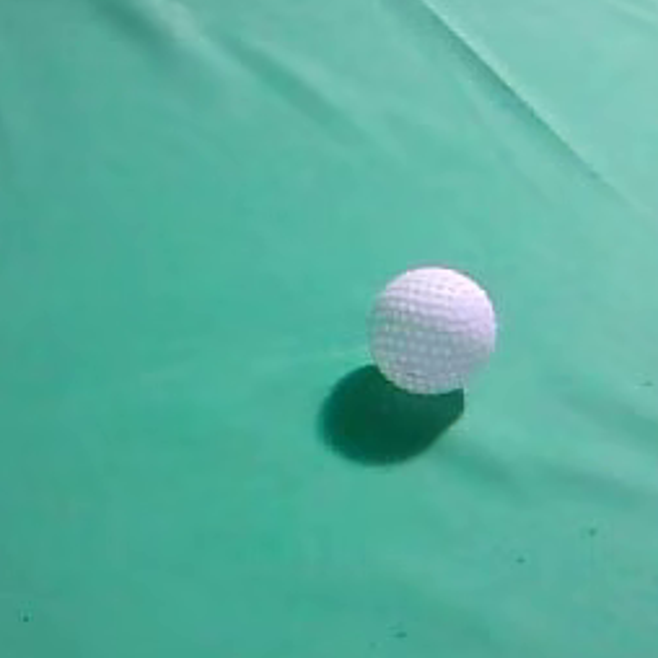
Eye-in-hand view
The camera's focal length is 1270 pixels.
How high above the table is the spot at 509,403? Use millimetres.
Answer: 0
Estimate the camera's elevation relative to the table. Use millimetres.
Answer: 260
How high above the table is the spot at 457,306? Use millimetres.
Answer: 37
